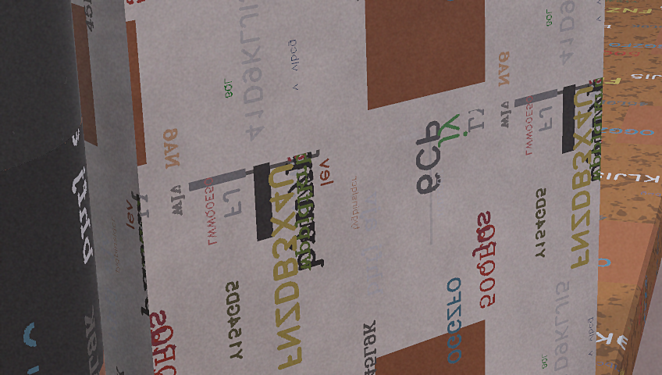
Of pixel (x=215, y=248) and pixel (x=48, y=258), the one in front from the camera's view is pixel (x=48, y=258).
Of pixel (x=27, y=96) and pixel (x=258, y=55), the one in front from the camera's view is pixel (x=27, y=96).
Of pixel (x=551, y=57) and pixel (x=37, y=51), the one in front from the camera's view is pixel (x=37, y=51).
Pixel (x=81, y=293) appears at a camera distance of 34.6 cm.
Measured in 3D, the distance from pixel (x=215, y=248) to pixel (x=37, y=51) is 8.9 cm.
